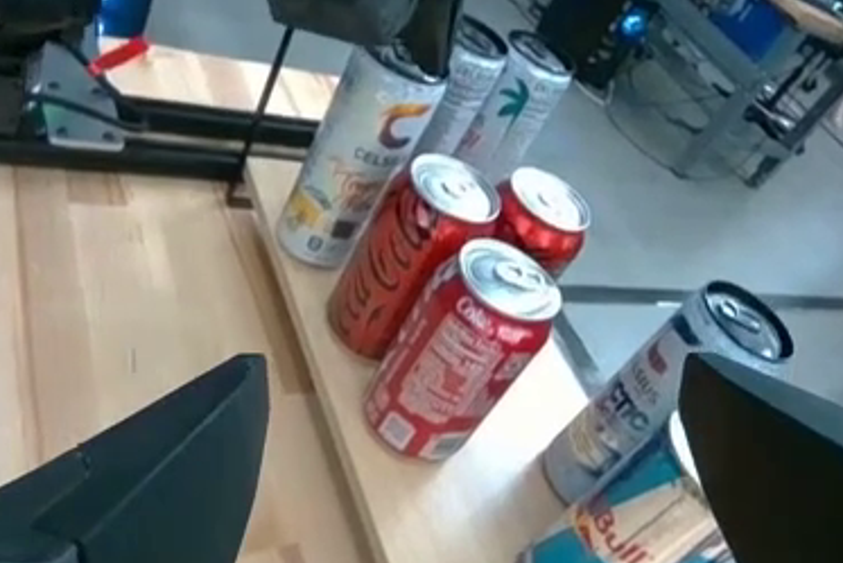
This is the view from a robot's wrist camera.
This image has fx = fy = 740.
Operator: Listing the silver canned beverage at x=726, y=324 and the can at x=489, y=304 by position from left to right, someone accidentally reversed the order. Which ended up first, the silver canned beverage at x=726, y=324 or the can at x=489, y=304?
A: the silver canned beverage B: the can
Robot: A
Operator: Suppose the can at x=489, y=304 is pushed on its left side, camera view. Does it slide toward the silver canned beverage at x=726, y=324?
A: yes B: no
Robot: A
